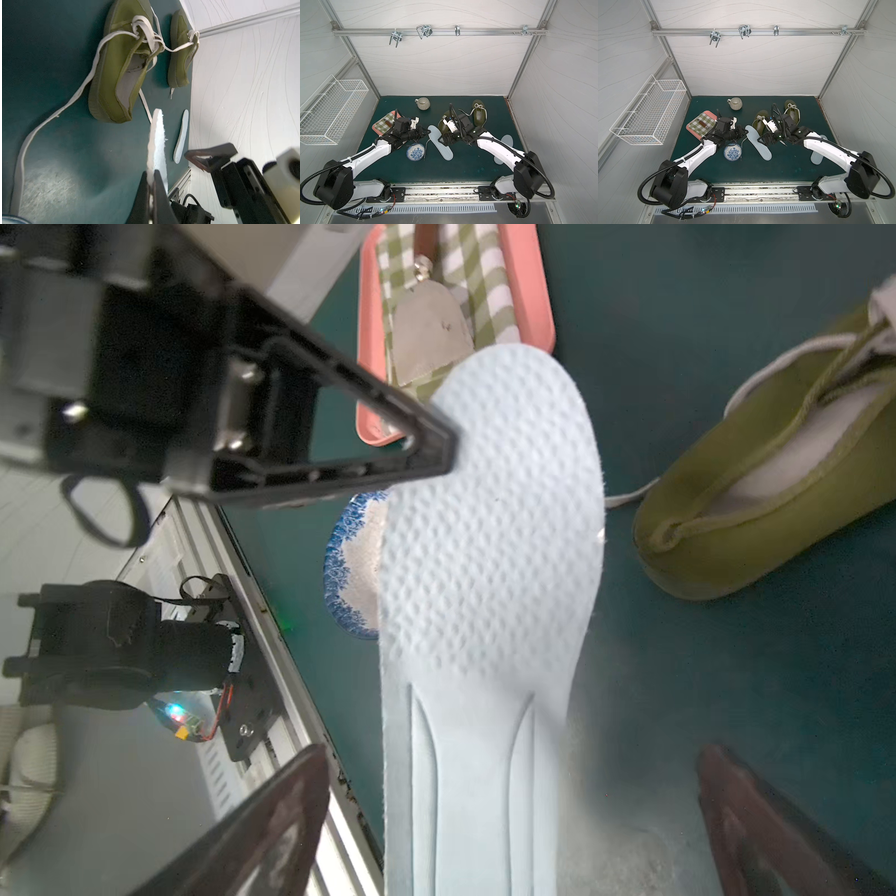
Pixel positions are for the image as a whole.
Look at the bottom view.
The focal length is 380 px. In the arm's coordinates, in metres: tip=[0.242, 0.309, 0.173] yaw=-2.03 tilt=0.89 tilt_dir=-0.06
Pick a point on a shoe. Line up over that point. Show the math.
Shoe: at (802, 457)
Going straight down, the gripper lands at: (620, 729)
Gap right in the picture ≈ 0.105 m
Gap up in the picture ≈ 0.123 m
Picture right, in the arm's axes = (cos(yaw), sin(yaw)) = (cos(-2.03), sin(-2.03)) = (-0.443, -0.896)
Picture up, in the arm's axes = (-sin(yaw), cos(yaw)) = (0.896, -0.443)
Move = gap right * picture right + gap up * picture up = 0.105 * (-0.443, -0.896) + 0.123 * (0.896, -0.443) = (0.064, -0.149) m
New position = tip + move = (0.242, 0.309) + (0.064, -0.149) = (0.306, 0.160) m
Distance to move = sqrt(0.064^2 + (-0.149)^2) = 0.162 m
Lined up already (within 0.02 m)? 0.162 >= 0.02, so no
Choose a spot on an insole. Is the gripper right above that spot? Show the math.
Insole: at (493, 573)
Going straight down, the gripper lands at: (620, 729)
Gap right in the picture ≈ -0.019 m
Gap up in the picture ≈ 0.056 m
Picture right, in the arm's axes = (cos(yaw), sin(yaw)) = (cos(-2.03), sin(-2.03)) = (-0.443, -0.896)
Picture up, in the arm's axes = (-sin(yaw), cos(yaw)) = (0.896, -0.443)
Move = gap right * picture right + gap up * picture up = -0.019 * (-0.443, -0.896) + 0.056 * (0.896, -0.443) = (0.059, -0.008) m
New position = tip + move = (0.242, 0.309) + (0.059, -0.008) = (0.301, 0.301) m
Distance to move = sqrt(0.059^2 + (-0.008)^2) = 0.060 m
Lined up (within 0.02 m)? 0.060 >= 0.02, so no
